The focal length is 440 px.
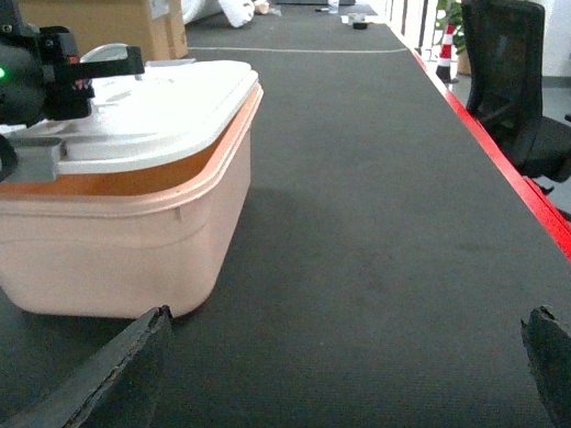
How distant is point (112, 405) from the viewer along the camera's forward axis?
0.075 meters

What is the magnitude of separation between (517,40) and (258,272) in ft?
4.594

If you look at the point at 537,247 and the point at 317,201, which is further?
the point at 317,201

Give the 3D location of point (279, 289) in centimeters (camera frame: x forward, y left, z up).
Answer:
(44.5, 0.6, -7.6)

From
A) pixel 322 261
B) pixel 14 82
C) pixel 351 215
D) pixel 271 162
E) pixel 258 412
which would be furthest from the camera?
pixel 271 162

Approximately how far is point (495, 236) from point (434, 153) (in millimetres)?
258

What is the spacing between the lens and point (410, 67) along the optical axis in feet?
4.201

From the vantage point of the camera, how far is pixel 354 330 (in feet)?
1.295

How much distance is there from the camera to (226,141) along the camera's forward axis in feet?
1.271

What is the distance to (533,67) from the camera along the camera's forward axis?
1426 millimetres

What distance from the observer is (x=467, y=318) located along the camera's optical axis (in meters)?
0.403

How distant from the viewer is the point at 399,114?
3.005 feet

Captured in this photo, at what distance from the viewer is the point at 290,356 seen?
1.231ft

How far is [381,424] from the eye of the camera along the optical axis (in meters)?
0.334

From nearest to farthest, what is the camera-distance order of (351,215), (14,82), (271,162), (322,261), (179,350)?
(14,82) < (179,350) < (322,261) < (351,215) < (271,162)

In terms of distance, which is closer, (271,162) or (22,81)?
(22,81)

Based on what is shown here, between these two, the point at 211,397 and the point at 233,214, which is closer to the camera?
the point at 211,397

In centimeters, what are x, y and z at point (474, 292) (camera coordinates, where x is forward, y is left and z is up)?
(43.3, -19.0, -7.9)

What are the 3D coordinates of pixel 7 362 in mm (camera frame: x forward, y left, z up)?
(379, 234, -126)

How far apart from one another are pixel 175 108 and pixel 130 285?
0.150m

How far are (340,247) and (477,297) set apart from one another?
15.5 cm

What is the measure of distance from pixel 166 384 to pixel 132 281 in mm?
88

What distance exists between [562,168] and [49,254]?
176.3 cm
